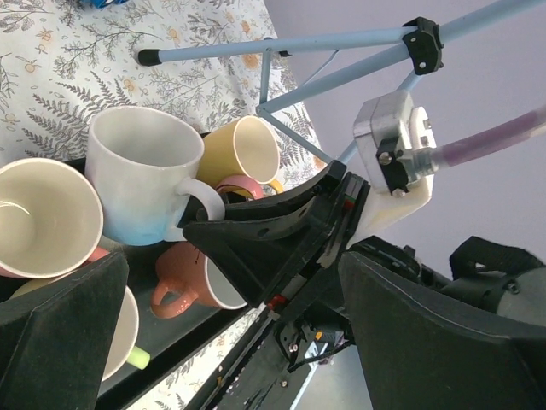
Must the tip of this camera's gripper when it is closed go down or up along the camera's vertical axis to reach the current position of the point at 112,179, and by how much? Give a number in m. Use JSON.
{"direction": "up", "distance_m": 0.039}

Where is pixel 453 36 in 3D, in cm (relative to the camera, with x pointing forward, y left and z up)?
(39.7, -18.6, 17.5)

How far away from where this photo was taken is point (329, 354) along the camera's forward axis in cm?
66.0

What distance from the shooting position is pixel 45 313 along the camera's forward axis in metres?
0.08

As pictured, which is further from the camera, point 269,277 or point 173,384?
point 173,384

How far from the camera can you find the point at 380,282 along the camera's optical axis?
0.368ft

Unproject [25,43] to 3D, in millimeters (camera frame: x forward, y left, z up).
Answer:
(334, 240, 156)

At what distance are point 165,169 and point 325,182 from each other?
112 mm

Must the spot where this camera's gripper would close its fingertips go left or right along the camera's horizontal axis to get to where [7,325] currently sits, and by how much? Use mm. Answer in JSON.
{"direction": "left", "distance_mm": 38}

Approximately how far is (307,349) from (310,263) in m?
0.44

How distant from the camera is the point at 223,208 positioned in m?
0.27

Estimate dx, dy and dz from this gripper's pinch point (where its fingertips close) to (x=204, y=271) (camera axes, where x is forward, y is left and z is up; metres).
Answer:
(0.190, 0.049, -0.041)

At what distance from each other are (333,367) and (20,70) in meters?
0.65

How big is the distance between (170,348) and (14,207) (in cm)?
22.2

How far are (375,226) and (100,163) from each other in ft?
0.63

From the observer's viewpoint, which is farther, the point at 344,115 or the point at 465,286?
the point at 344,115

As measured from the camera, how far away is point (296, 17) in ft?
2.37

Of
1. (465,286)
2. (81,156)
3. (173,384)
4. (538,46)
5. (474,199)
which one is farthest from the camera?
(474,199)

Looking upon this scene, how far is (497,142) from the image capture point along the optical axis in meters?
0.15

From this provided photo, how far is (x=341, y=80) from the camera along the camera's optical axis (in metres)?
0.47

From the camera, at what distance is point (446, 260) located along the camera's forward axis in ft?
2.73

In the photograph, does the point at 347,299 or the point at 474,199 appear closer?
the point at 347,299

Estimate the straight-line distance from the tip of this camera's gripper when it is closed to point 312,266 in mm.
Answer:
84

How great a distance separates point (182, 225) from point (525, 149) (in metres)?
0.63

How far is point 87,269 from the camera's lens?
0.368 ft

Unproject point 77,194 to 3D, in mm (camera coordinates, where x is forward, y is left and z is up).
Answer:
(264, 148, 8)

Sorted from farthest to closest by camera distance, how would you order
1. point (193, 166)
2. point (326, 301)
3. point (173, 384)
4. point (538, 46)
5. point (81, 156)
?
point (538, 46) → point (173, 384) → point (81, 156) → point (193, 166) → point (326, 301)
